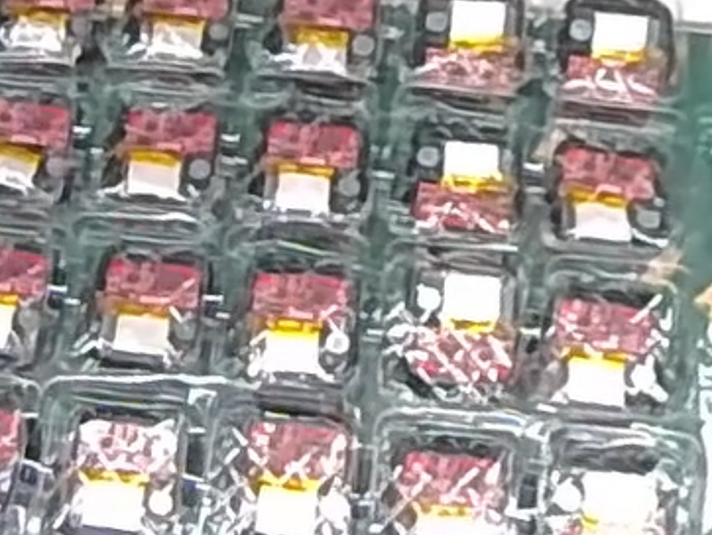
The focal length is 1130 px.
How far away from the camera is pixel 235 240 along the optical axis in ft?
1.170

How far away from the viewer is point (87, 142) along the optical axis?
37.3cm

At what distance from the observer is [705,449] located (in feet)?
1.130

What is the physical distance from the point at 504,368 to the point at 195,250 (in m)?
0.102

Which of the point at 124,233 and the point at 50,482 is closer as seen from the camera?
the point at 50,482

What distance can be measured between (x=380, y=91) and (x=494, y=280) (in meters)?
0.073

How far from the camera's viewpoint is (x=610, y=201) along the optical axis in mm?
385

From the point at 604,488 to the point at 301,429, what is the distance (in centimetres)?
9.1

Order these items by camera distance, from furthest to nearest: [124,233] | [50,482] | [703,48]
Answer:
[703,48] > [124,233] > [50,482]

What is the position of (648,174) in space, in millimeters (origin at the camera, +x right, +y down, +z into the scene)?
(94, -30, 390)

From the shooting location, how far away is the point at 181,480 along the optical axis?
1.071 ft

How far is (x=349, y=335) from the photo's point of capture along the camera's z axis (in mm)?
353

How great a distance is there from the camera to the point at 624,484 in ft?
1.121

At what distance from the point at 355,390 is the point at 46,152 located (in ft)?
0.430

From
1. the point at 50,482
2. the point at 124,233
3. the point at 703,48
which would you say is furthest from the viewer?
the point at 703,48

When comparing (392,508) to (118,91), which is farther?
(118,91)

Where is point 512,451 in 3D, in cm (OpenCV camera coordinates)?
(4.7, 5.5, 34.3)

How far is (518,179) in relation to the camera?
1.239 ft

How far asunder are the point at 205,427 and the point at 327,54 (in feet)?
0.452

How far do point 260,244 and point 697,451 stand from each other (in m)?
0.145

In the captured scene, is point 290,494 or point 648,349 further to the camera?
point 648,349

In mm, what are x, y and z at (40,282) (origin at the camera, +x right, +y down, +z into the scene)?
(-100, 4, 352)

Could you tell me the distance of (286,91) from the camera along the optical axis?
385 mm
